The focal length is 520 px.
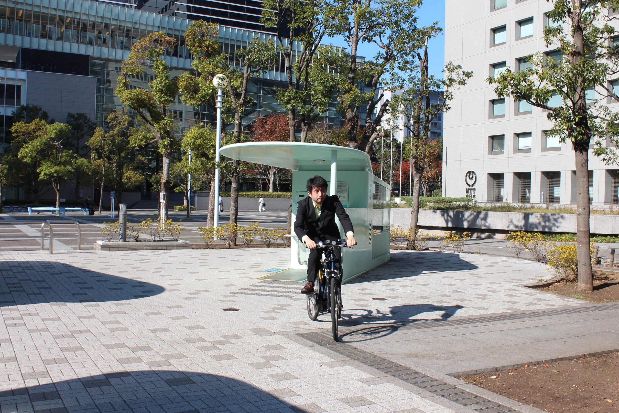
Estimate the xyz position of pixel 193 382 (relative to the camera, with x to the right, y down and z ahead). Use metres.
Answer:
(-0.94, 1.43, 4.22)

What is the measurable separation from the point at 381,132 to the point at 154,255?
8.54 meters

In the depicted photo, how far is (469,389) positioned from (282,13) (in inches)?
642

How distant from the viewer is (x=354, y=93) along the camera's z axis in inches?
655

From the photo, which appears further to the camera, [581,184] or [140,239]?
[140,239]

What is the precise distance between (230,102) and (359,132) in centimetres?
577

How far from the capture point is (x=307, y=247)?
18.0 ft

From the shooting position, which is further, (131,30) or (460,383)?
(131,30)

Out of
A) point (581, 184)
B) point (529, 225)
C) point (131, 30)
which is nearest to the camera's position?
point (581, 184)

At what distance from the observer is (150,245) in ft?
50.6

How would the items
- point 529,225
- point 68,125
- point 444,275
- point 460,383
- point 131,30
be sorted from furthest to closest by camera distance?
point 131,30 > point 68,125 > point 529,225 > point 444,275 > point 460,383

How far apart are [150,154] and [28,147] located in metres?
15.0

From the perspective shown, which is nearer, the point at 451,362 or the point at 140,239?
the point at 451,362

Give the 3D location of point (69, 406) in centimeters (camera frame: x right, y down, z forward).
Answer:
(-168, 140, 362)

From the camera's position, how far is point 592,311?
7783mm

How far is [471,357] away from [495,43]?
1483 inches

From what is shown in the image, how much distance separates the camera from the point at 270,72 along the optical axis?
6317cm

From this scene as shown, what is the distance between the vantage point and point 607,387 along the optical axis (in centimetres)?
441

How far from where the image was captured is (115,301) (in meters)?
7.61

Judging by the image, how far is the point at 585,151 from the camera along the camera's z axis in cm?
924

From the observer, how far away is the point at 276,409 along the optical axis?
3716 millimetres

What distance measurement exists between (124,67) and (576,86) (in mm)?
21660

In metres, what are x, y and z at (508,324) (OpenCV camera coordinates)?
(2.62, 1.56, 6.83)
